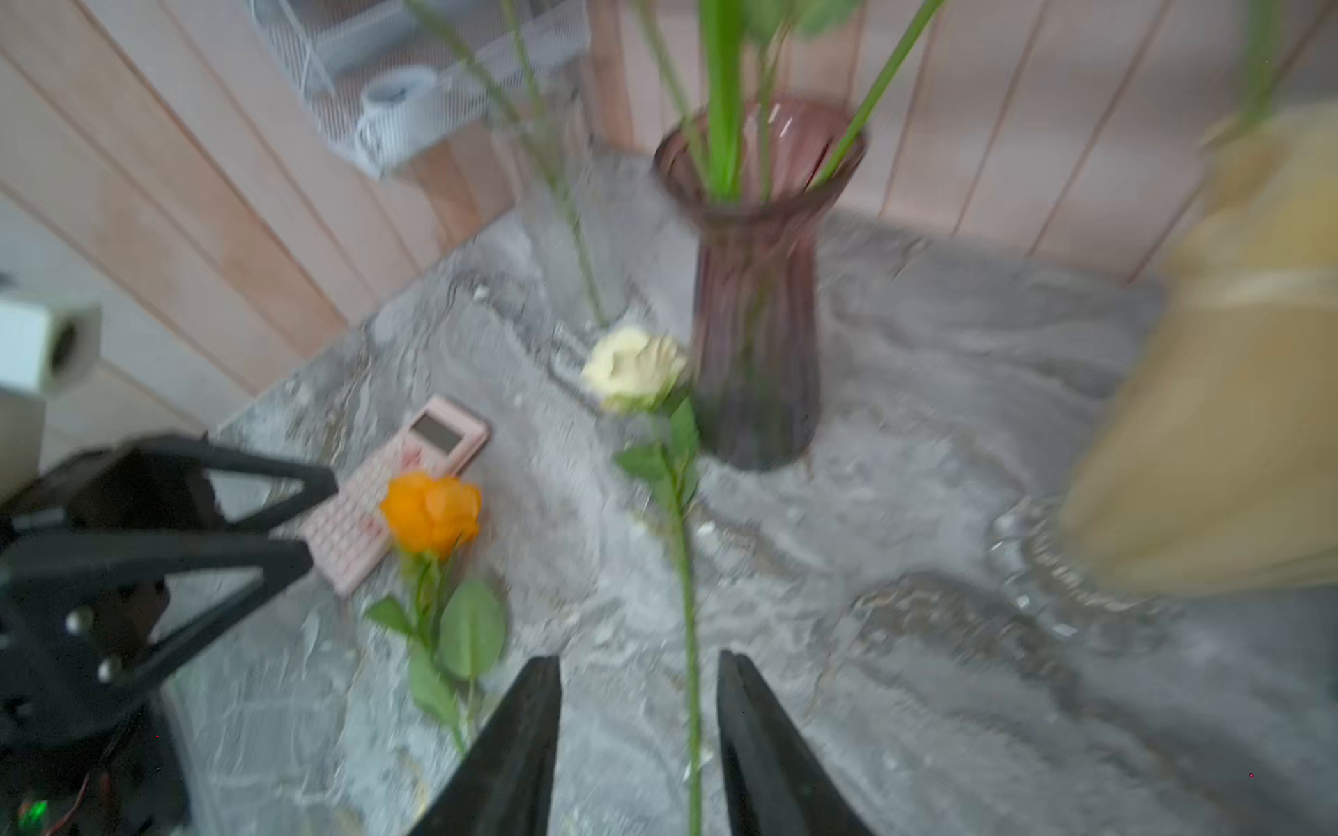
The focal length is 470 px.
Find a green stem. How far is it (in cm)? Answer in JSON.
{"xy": [843, 149], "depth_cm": 21.1}
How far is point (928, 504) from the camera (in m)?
0.34
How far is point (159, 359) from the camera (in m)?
0.52
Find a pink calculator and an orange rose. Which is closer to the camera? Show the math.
Pink calculator: at (439, 442), depth ≈ 43.8 cm
Orange rose: at (429, 509), depth ≈ 34.4 cm
Depths: 34.4 < 43.8
Closer to the camera: orange rose
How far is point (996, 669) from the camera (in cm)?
27.7
